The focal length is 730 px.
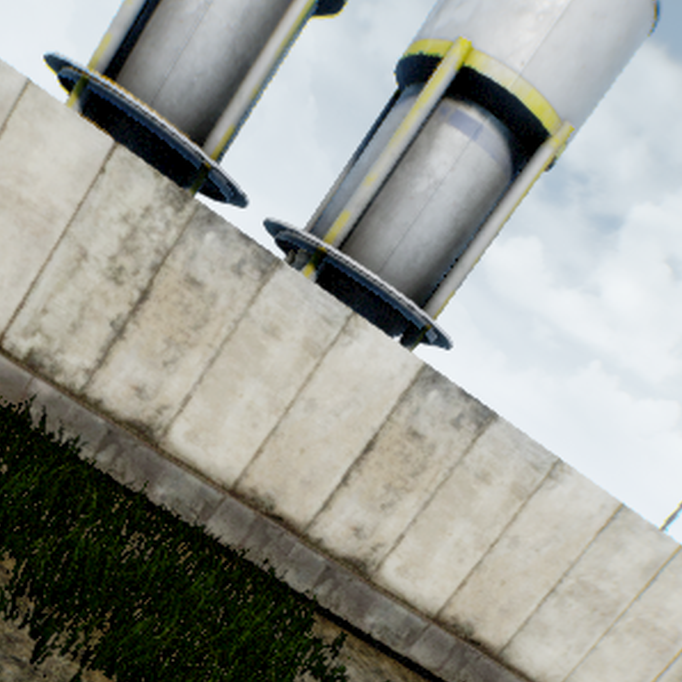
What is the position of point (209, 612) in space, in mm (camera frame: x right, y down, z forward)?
(-1291, 2700, 6889)

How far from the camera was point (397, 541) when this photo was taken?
10.6m

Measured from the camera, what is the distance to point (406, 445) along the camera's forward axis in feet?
34.3

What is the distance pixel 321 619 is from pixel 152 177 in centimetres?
650

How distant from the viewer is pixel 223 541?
9895 millimetres

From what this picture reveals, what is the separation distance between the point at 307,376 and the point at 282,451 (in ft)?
3.56

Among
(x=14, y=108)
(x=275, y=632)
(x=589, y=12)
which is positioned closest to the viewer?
(x=275, y=632)

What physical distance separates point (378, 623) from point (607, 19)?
12628 mm

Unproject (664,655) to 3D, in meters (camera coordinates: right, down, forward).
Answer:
(4.92, 4.92, 11.82)

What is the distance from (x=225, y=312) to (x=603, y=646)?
304 inches

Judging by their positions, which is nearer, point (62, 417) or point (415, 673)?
point (62, 417)

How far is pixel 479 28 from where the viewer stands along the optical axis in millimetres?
16515

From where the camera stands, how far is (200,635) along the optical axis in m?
6.55

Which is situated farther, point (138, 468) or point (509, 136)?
point (509, 136)

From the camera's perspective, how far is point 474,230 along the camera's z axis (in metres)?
17.6

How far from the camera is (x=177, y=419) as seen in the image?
9618 mm

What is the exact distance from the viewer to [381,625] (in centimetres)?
1060

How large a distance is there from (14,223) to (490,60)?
10.7 meters

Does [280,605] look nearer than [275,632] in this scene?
No

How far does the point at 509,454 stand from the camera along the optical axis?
10833 mm

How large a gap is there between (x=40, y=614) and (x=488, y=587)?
7640mm

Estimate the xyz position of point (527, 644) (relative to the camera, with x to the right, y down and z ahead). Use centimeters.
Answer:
(280, 463, 1125)

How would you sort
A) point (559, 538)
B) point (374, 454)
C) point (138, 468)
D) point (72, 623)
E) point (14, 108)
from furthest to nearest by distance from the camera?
point (559, 538), point (374, 454), point (138, 468), point (14, 108), point (72, 623)
